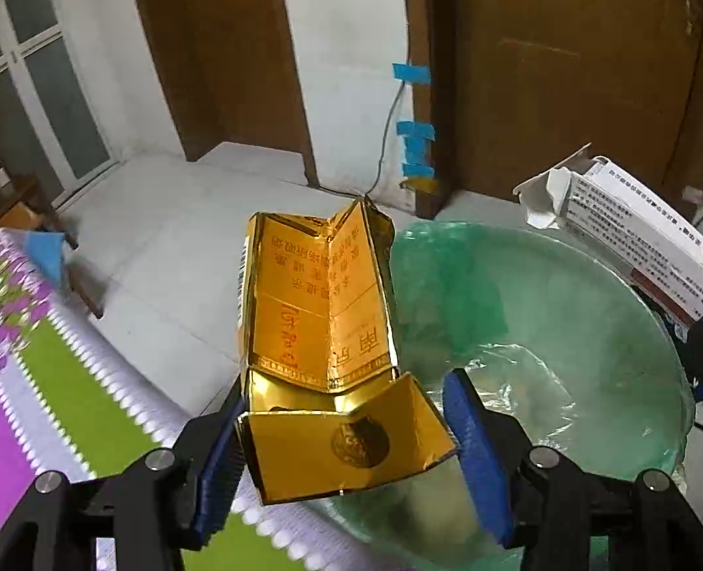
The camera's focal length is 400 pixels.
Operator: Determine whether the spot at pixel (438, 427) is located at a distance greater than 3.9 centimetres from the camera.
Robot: Yes
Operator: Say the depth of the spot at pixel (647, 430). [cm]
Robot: 19 centimetres
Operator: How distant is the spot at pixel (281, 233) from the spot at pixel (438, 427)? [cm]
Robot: 8 centimetres
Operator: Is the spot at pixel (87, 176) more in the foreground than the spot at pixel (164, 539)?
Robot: No
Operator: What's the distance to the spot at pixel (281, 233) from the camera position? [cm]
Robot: 14 centimetres
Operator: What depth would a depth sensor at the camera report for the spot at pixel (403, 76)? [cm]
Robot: 108 centimetres
